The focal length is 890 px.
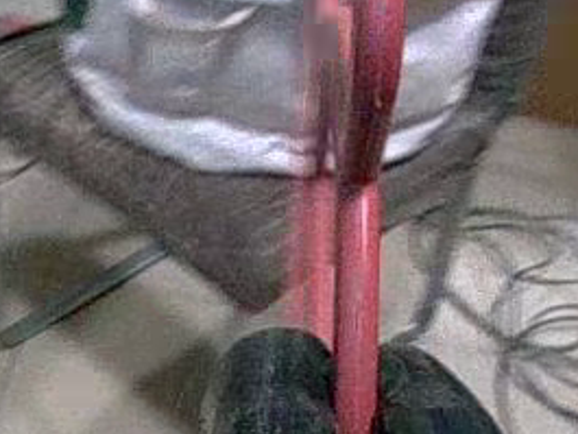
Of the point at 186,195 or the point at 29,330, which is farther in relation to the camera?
the point at 29,330

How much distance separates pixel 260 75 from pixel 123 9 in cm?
11.4

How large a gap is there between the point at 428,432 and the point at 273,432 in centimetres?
1.3

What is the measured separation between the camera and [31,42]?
84.2 cm

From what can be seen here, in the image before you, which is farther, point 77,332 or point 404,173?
point 77,332

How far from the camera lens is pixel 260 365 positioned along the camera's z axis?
0.272ft

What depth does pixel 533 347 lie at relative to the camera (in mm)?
1179

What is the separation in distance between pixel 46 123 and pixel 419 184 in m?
0.332

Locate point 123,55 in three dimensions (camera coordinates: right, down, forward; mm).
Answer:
(-132, -126, 706)

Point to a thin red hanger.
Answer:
(358, 64)

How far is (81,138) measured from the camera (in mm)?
752

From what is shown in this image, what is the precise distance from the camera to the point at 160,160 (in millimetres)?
730

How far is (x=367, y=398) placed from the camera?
80 mm

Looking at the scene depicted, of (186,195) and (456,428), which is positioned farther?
(186,195)

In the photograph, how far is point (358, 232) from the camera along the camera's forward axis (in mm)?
87

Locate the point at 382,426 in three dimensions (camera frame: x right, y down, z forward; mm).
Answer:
(8, 19, 79)

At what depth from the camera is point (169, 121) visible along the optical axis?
722 millimetres

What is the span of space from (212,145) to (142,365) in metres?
0.413
